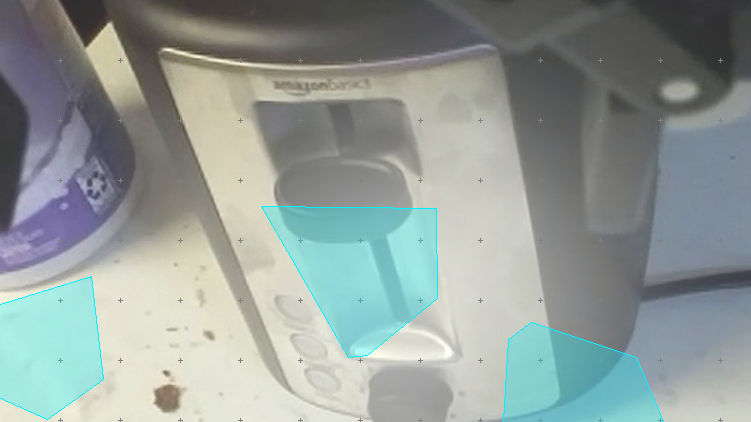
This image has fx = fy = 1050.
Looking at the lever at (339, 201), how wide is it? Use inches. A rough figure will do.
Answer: approx. 1 inch
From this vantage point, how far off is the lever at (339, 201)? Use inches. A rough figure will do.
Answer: approx. 11 inches
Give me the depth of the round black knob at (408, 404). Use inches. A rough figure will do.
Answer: approx. 14 inches
